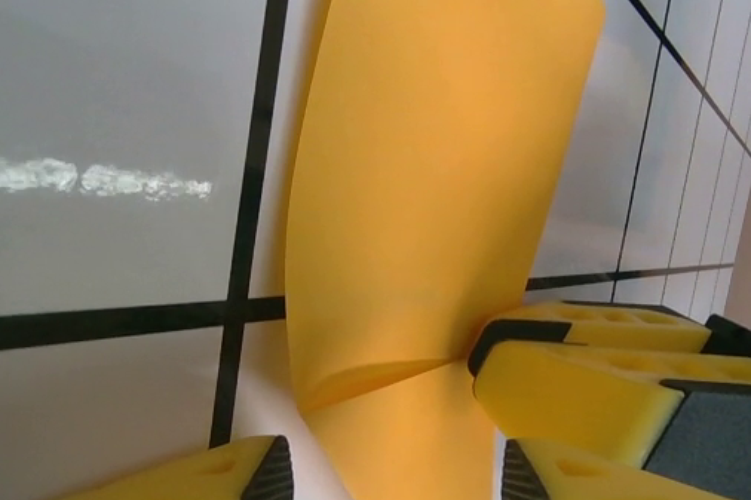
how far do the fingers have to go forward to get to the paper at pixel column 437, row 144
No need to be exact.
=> 5 centimetres
